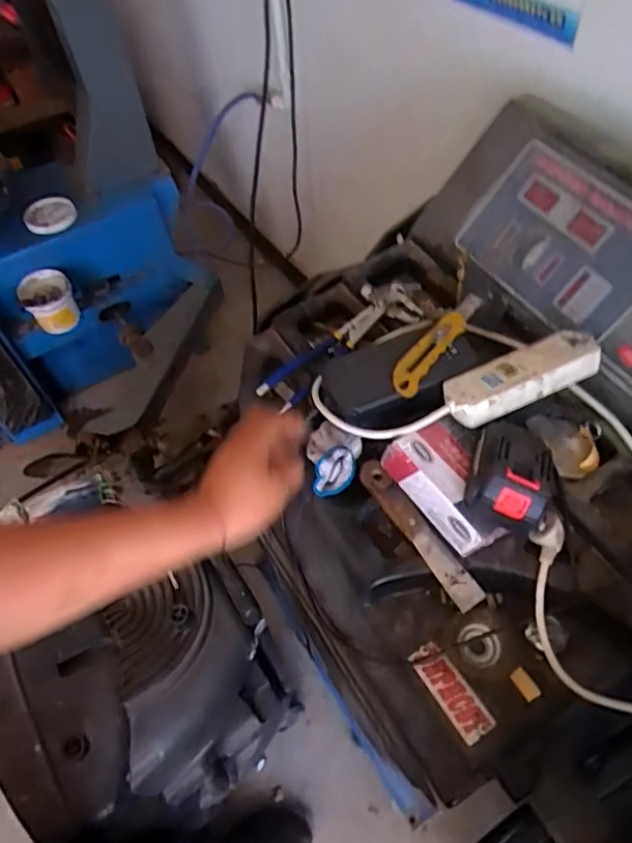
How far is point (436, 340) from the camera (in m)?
0.66
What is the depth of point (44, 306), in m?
1.44
